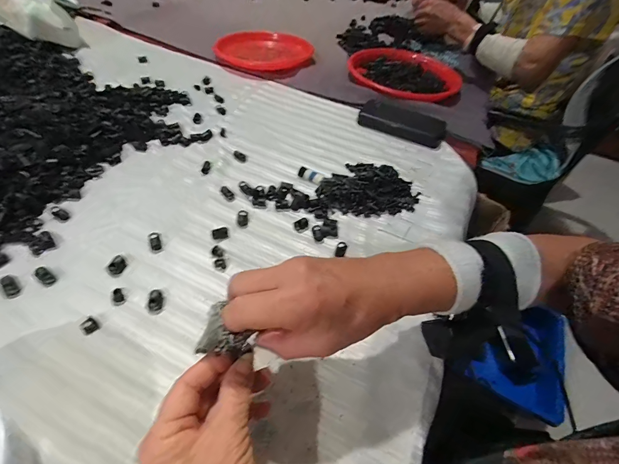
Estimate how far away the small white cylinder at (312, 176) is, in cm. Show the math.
Edge pixels: (298, 170), (322, 180)
True size: about 3.8 cm
Apparent size = sqrt((322 - 298)^2 + (180 - 170)^2) = 26 px
Focal length: about 330 px
Distance = focal length * true size / apparent size = 330 * 3.8 / 26 = 48.2 cm
